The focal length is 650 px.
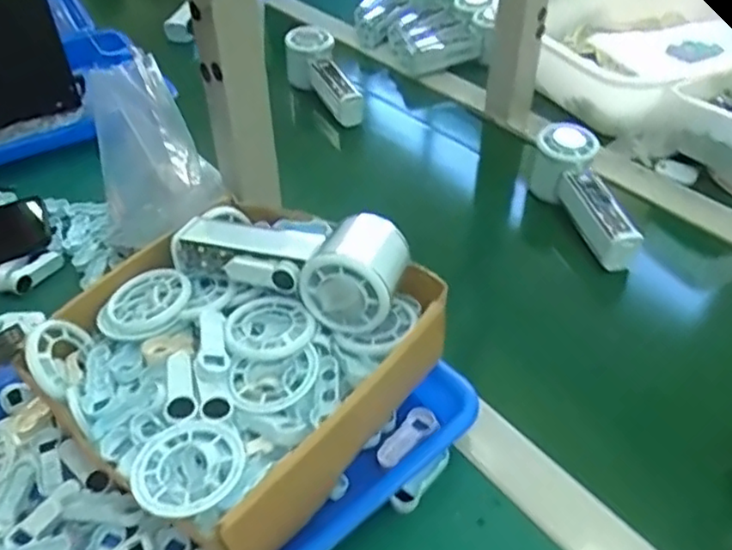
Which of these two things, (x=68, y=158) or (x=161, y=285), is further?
(x=68, y=158)

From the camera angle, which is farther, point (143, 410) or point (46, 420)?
point (46, 420)

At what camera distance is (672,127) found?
2.123ft

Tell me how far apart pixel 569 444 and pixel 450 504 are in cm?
72.1

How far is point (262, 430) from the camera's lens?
370mm

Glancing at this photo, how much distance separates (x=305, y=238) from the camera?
1.539ft

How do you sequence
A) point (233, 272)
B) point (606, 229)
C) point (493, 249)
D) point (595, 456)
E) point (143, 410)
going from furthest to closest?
point (595, 456) > point (493, 249) > point (606, 229) > point (233, 272) > point (143, 410)

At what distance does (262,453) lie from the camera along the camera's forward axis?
1.199ft

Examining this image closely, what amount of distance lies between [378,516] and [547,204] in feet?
1.154

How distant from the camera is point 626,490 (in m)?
1.021

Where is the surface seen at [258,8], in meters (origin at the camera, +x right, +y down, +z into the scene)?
(-0.076, -0.189, 0.461)

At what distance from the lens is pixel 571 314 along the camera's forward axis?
0.960 meters

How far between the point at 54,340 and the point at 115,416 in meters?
0.064

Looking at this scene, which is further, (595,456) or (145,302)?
(595,456)

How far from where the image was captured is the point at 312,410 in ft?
1.235

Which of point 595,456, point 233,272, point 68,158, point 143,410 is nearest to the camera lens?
point 143,410

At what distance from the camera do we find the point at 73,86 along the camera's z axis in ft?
2.422

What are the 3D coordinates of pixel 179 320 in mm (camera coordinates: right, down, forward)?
(-120, 29, 421)

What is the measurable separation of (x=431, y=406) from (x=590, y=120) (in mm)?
406

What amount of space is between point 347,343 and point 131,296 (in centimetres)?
15.3

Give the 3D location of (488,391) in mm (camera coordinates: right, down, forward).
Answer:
(205, 195, 1092)

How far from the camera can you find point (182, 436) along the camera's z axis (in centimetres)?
35.9

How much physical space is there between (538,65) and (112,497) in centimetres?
57.8
